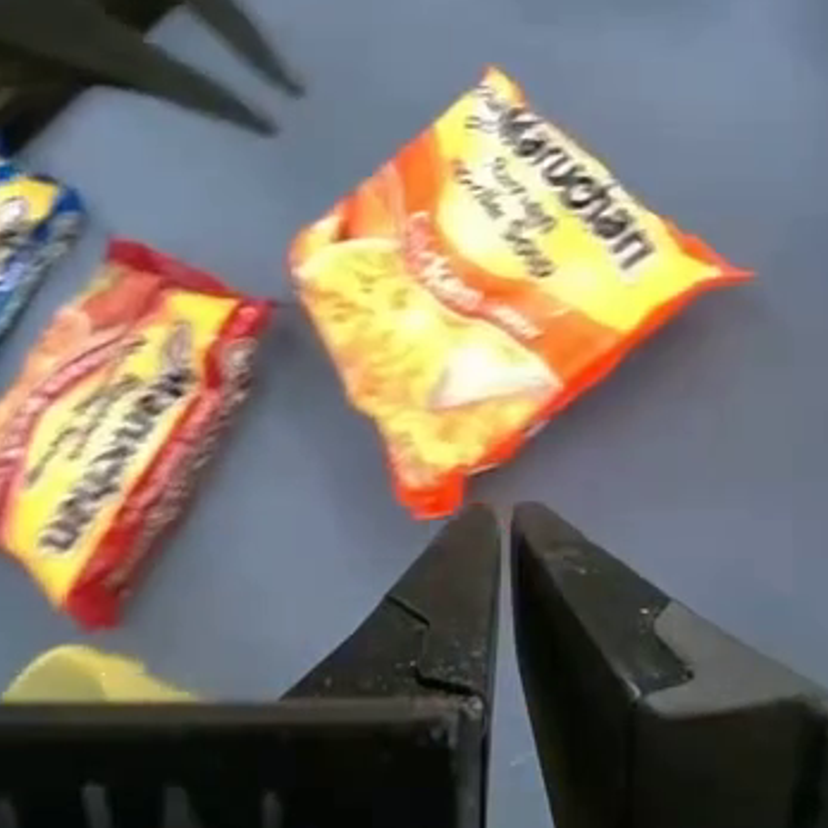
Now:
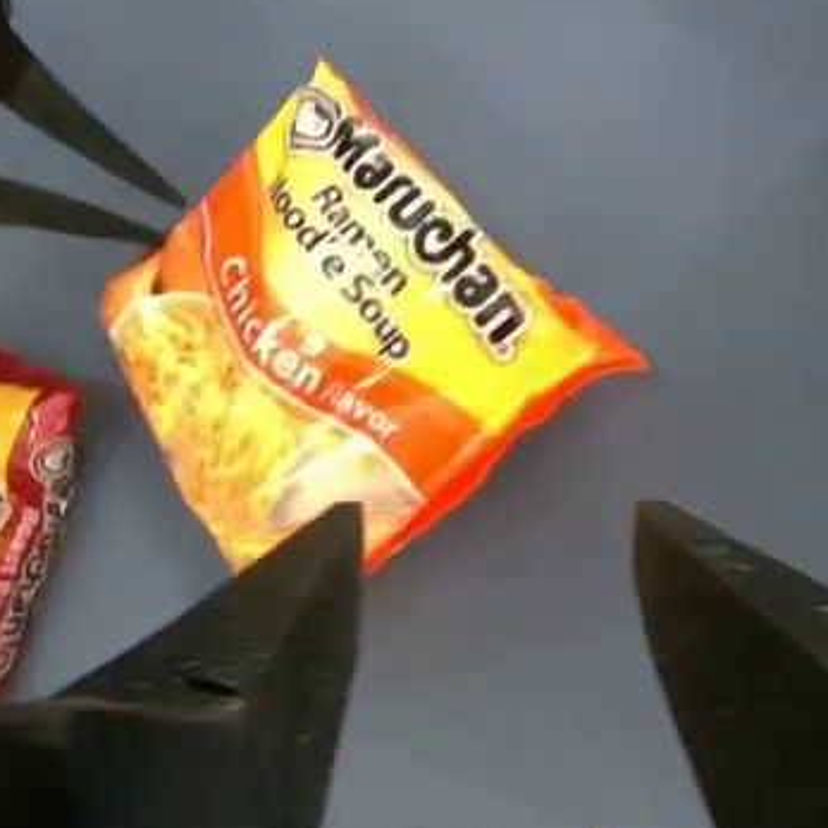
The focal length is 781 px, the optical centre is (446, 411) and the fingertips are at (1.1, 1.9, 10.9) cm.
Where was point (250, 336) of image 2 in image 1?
[422, 265]
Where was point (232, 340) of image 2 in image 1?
[407, 270]
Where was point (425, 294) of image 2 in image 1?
[570, 231]
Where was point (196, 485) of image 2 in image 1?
[364, 382]
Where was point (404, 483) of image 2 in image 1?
[544, 372]
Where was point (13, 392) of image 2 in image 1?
[218, 299]
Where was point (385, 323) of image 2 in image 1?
[535, 254]
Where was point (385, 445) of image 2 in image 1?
[529, 345]
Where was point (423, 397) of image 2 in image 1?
[563, 309]
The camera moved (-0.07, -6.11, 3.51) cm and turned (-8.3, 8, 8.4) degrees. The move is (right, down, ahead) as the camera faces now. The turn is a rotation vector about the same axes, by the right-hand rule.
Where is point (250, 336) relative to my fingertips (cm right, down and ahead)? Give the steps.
Same point in image 1: (422, 265)
Lens distortion: small
Corrected for the turn = (422, 265) rotated by (8.3, -8, -8.4) degrees = (278, 154)
Shift in y = 154 - 336 = -182 px
Pixels from centre = 154 - 411 = -257 px
Depth = (focal length * move down - pixels from centre * move ahead) / shift = (781 * (-6.11) - (-257) * 3.51) / (-182) = (-4771.91 - (-902.07)) / (-182) = -3869.84 / (-182) = 21.3 cm
Right of the camera = (x - centre x) * depth / focal length = (250 - 446) * 21.3 / 781 = -5.3 cm
Down from the camera = (y - centre y) * depth / focal length = (336 - 411) * 21.3 / 781 = -2.0 cm
From the fingertips = (right, down, depth) - fingertips = (-5.3, -2.0, 21.3) - (1.1, 1.9, 10.9) = (-6.4, -3.9, 10.4) cm
Between the fingers? no
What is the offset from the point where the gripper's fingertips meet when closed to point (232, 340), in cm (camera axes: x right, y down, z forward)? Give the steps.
Same point in image 1: (407, 270)
Lens distortion: small
Corrected for the turn = (407, 270) rotated by (8.3, -8, -8.4) degrees = (263, 161)
Shift in y = 161 - 340 = -179 px
Pixels from centre = 161 - 411 = -250 px
Depth = (focal length * move down - pixels from centre * move ahead) / shift = (781 * (-6.11) - (-250) * 3.51) / (-179) = (-4771.91 - (-877.5)) / (-179) = -3894.41 / (-179) = 21.8 cm
Right of the camera = (x - centre x) * depth / focal length = (232 - 446) * 21.8 / 781 = -6.0 cm
Down from the camera = (y - centre y) * depth / focal length = (340 - 411) * 21.8 / 781 = -2.0 cm
From the fingertips = (right, down, depth) - fingertips = (-6.0, -2.0, 21.8) - (1.1, 1.9, 10.9) = (-7.1, -3.9, 10.9) cm
Between the fingers? no
